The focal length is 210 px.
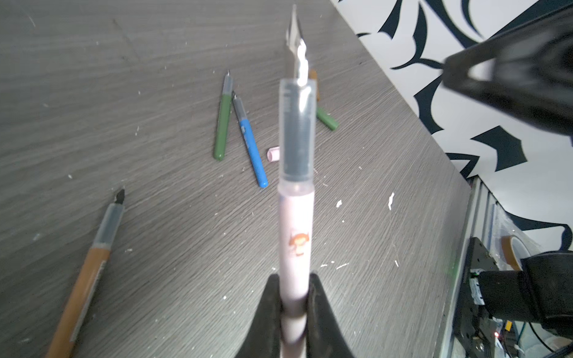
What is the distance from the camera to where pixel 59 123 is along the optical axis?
0.17 m

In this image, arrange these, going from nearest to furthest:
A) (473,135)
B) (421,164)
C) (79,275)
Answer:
(79,275)
(421,164)
(473,135)

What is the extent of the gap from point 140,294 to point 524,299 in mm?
453

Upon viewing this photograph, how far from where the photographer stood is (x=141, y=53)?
22.3 centimetres

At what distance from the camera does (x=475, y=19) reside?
0.41 m

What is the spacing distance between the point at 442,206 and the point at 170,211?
0.47 meters

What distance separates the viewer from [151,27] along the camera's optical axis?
0.24 m

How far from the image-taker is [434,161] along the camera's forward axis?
459 mm

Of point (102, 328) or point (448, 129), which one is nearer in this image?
point (102, 328)

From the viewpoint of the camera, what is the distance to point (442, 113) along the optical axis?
525 mm

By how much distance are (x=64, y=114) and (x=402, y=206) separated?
16.88 inches

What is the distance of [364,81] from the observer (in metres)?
0.44

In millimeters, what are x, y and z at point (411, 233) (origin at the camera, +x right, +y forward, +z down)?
(200, 329, 82)

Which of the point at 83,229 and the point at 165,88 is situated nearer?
the point at 83,229

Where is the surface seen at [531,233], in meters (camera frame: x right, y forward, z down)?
(0.622, 0.512, 0.130)

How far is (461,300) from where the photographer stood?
315 millimetres

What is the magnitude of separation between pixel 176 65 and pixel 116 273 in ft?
0.68

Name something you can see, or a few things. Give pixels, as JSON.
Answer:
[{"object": "pale pink pen", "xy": [295, 217]}]
